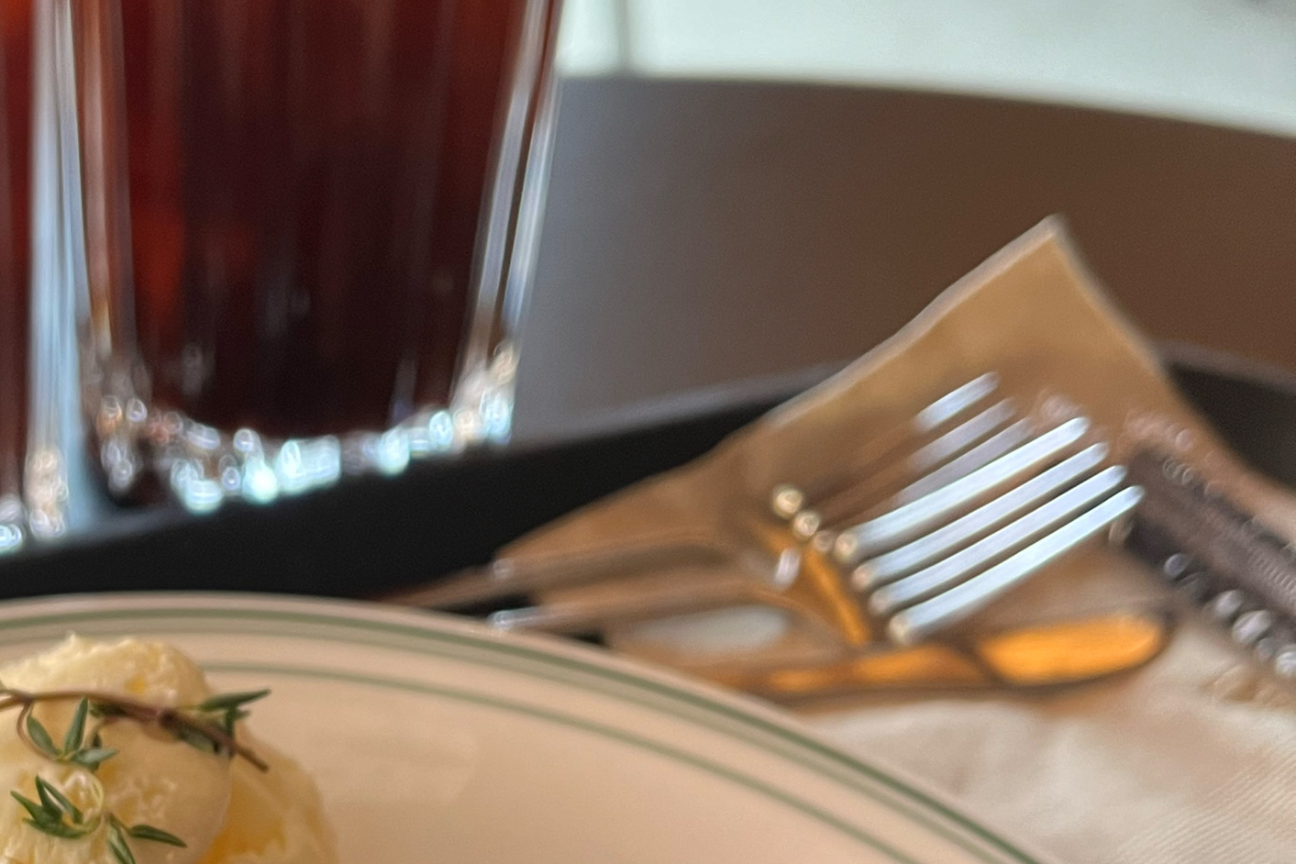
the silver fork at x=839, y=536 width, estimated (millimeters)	20
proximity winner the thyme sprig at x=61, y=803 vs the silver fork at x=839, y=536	thyme sprig
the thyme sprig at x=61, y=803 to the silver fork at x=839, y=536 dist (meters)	0.147
